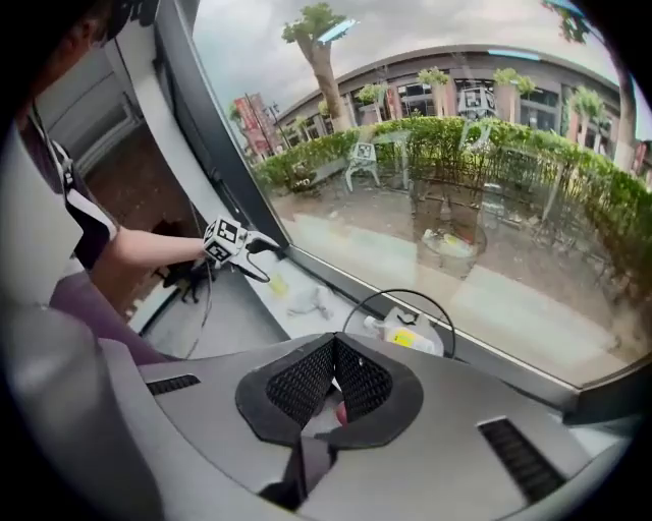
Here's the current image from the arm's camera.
[request] Now determine: the surface at 212,142 or the surface at 215,245, which is farther from the camera?
[reply] surface at 212,142
[request] What's the depth of the surface at 455,338 in this frame in mm? Leave out the unit.
[reply] 343
[request] What distance is the surface at 221,140 from the camera at in mm? Leave out the unit.
[reply] 476
[request] the depth at the surface at 350,361 in mm? Leave out the unit.
[reply] 81
[request] Judging from the image, how far is the surface at 221,140 from the surface at 235,207 in mm? Leave out the unit.
[reply] 876
[request] I'd like the distance from the camera to the surface at 257,277. Use mm. Leave out the unit.
[reply] 371
